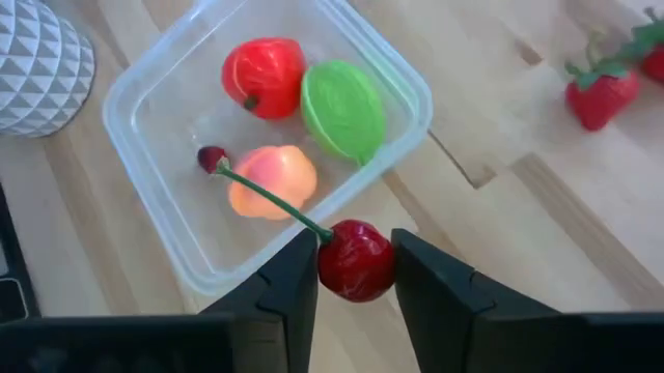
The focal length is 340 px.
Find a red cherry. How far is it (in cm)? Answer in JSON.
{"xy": [356, 257], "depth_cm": 9.3}
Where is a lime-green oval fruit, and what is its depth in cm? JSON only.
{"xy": [342, 104], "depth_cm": 20.6}
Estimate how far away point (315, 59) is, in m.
0.269
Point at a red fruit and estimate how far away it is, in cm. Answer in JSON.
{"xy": [264, 67], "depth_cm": 21.8}
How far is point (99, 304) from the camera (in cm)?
28.6
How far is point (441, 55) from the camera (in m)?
0.241
